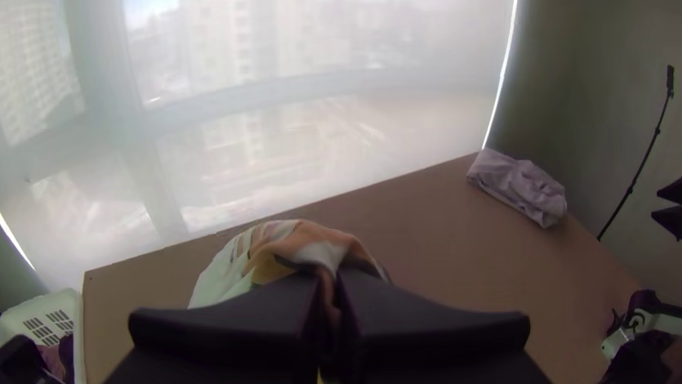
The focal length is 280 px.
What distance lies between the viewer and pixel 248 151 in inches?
27.97

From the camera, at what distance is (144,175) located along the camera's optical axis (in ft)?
1.921

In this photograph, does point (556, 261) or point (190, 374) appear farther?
point (556, 261)

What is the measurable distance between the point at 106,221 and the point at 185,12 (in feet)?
1.903

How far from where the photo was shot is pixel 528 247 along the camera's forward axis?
535mm

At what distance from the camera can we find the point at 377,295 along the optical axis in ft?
0.216

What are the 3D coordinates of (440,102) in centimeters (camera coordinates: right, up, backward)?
(35.5, 31.7, -92.3)

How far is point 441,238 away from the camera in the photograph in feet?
1.816

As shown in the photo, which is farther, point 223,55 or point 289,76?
point 289,76

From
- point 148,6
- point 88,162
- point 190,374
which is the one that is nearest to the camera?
point 190,374

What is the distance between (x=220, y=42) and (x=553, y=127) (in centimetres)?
127.3

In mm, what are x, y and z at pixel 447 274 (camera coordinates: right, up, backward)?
(200, -152, -485)

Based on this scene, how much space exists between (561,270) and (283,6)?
863 millimetres

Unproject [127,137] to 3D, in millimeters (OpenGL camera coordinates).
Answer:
(-492, 130, -508)

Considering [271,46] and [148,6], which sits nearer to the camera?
[148,6]

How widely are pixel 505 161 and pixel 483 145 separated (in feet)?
1.822

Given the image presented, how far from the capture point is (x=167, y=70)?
0.481m

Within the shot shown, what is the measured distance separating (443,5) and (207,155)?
81.6 centimetres

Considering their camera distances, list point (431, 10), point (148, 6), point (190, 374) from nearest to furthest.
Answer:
point (190, 374)
point (148, 6)
point (431, 10)

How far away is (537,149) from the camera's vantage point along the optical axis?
108.1cm

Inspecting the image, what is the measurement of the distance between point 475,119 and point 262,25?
913 millimetres

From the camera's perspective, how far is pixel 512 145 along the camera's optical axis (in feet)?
3.900

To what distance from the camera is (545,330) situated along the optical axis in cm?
37.3
